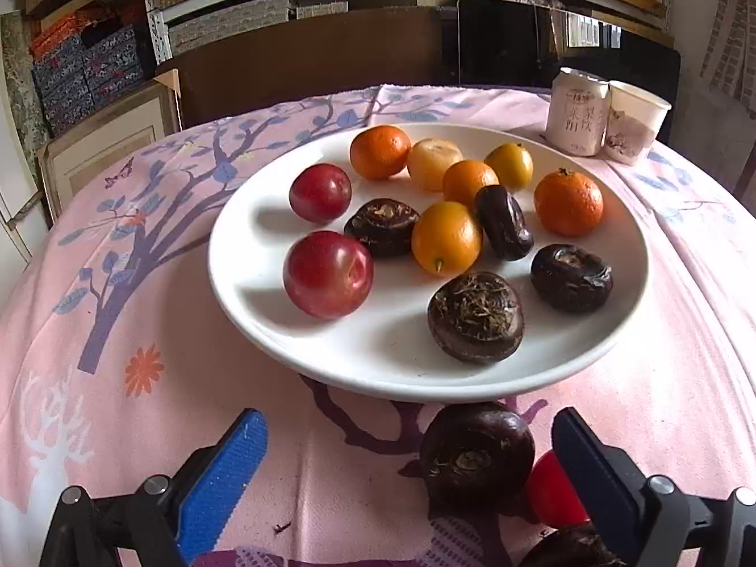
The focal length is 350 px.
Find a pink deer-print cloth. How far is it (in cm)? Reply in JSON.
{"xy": [115, 367], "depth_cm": 15.5}
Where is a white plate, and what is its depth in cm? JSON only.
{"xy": [383, 352], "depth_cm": 15.2}
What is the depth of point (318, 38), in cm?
76.4
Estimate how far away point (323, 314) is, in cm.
15.1
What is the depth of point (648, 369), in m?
0.153
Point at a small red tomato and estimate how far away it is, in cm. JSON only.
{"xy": [326, 267], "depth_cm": 14.1}
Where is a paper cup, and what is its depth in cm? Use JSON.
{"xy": [635, 113], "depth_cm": 25.8}
